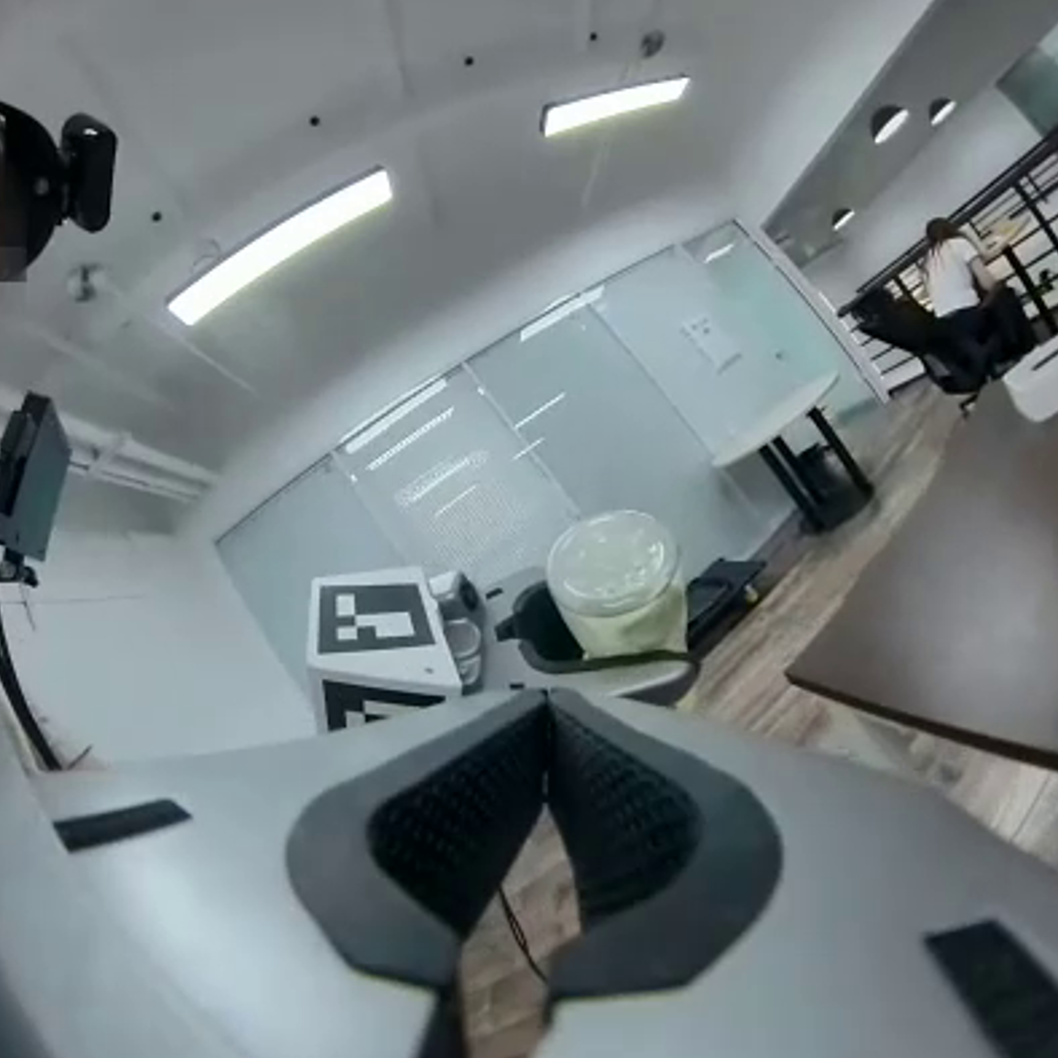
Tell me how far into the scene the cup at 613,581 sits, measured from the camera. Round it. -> 7 inches
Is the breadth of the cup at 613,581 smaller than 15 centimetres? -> yes
